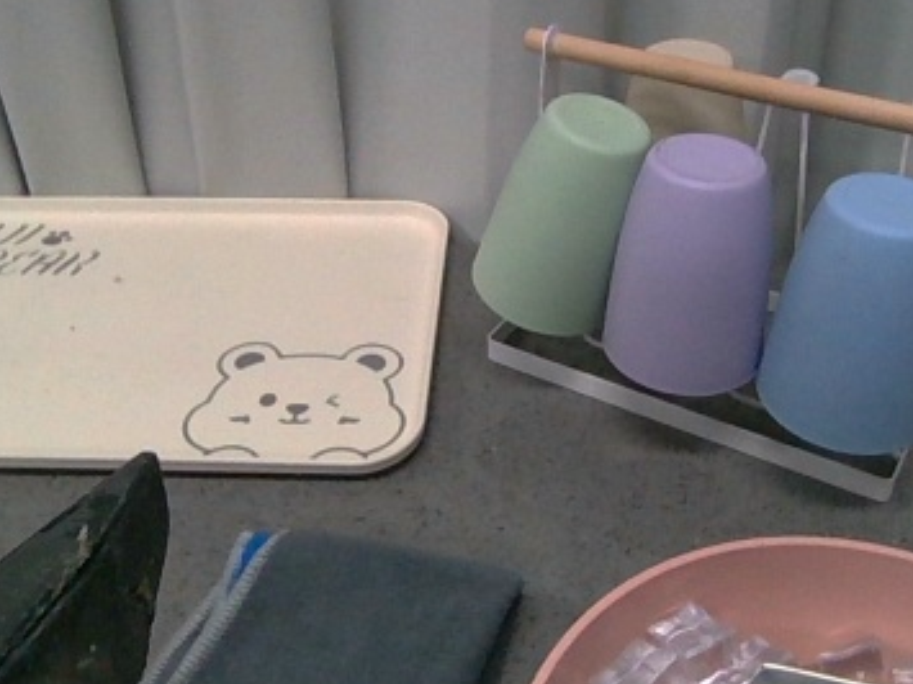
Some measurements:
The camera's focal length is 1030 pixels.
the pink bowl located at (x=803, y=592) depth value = 33.8 cm
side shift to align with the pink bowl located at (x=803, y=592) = Right: 9.8 cm
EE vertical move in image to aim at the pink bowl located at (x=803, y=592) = Down
